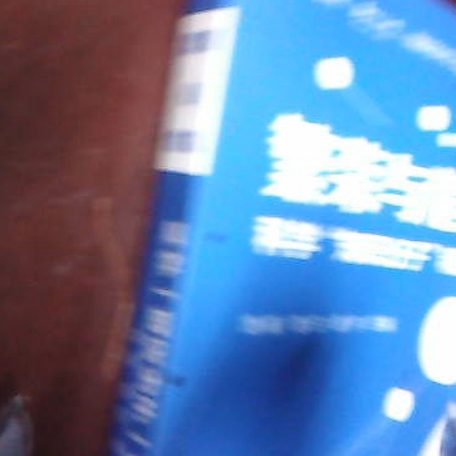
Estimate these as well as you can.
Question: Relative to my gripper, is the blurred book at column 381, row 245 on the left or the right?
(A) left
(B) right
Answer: (B) right

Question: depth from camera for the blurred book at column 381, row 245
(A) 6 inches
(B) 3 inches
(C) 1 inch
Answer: (A) 6 inches

